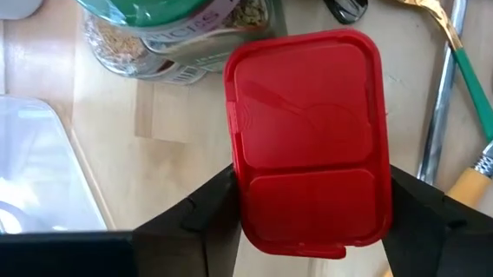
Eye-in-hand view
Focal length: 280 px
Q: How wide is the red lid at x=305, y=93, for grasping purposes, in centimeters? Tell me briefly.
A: Edge to edge, the red lid at x=305, y=93 spans 4.6 centimeters.
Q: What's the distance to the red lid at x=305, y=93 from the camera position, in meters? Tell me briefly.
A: Along the camera's viewing axis, the red lid at x=305, y=93 is 0.083 meters out.
